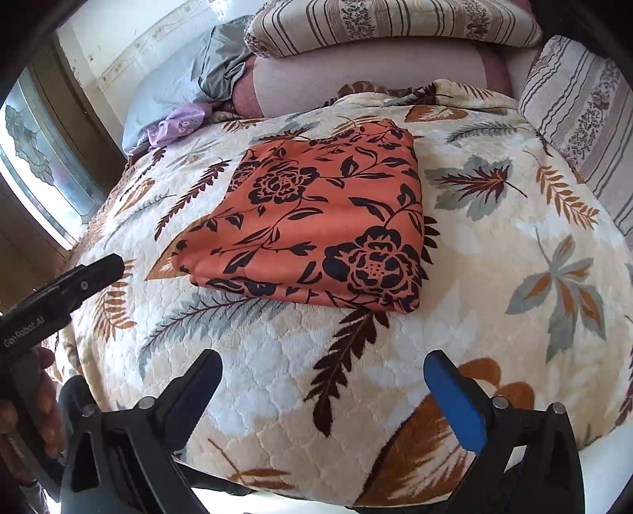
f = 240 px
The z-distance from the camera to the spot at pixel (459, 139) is 31.5 centimeters.
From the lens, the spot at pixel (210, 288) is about 23.9 centimeters away.
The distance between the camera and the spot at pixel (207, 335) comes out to 21.7 centimeters.
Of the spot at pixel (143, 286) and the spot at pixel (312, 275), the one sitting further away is the spot at pixel (143, 286).
